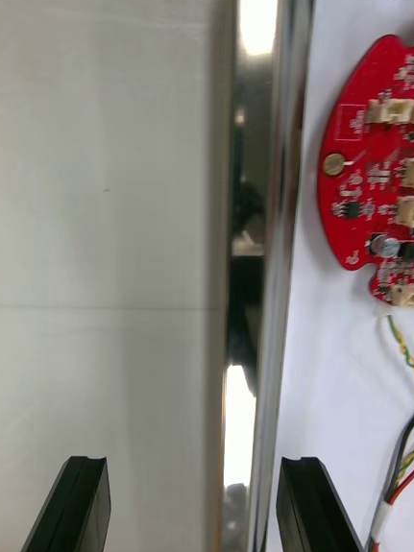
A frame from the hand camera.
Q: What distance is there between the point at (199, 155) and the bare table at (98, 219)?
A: 4.1 centimeters
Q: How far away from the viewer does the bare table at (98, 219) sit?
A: 13.3 centimeters
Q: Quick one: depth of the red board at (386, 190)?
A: 12.3 centimeters
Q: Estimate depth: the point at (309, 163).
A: 12.7 centimeters
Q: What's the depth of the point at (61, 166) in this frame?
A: 12.6 centimeters
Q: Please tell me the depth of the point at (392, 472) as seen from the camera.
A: 17.0 centimeters
